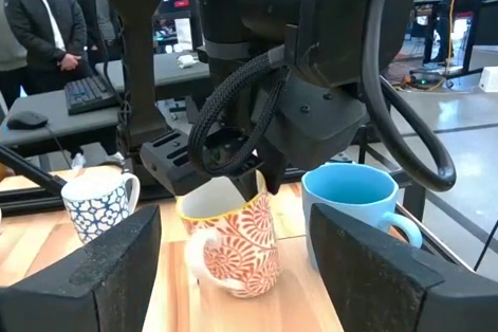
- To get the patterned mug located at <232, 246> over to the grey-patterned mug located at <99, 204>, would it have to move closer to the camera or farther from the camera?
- Farther
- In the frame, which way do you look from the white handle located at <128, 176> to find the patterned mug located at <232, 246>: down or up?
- Down
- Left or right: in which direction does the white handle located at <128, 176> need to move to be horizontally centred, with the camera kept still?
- Right
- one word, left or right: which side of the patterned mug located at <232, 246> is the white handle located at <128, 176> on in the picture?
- Left
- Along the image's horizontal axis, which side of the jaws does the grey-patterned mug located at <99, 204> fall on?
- Left
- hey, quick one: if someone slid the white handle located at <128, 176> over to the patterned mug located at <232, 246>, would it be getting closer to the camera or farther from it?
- Closer
